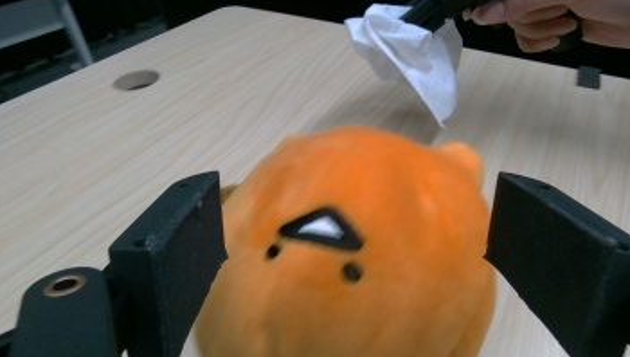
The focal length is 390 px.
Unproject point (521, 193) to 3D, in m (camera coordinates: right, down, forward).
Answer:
(0.047, 0.003, 0.088)

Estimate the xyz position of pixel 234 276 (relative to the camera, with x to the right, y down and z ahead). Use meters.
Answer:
(-0.026, 0.032, 0.129)

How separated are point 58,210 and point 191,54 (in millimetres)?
262

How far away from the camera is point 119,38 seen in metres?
2.030

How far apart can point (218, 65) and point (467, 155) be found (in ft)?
1.124

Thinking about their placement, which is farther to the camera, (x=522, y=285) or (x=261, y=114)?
(x=261, y=114)

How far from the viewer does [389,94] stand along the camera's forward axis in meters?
0.389

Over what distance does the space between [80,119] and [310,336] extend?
1.185ft

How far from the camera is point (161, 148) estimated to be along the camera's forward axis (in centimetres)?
33.7

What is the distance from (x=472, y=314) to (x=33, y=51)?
222.0 cm

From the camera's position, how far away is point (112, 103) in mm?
398

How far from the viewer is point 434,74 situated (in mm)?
288

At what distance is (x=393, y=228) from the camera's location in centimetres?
12.9

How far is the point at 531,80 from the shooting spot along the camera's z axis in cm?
40.2

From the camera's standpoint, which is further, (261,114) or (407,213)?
(261,114)

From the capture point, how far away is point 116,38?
2.010 metres

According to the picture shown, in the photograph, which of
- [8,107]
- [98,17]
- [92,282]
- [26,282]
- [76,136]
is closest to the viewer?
[92,282]

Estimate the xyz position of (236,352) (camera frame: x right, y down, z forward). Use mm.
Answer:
(-24, 53, 120)

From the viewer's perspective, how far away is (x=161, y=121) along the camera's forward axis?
369mm

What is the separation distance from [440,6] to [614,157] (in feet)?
0.619

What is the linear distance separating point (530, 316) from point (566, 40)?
0.697 feet

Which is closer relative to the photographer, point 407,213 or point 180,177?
point 407,213

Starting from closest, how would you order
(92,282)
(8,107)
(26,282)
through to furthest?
1. (92,282)
2. (26,282)
3. (8,107)
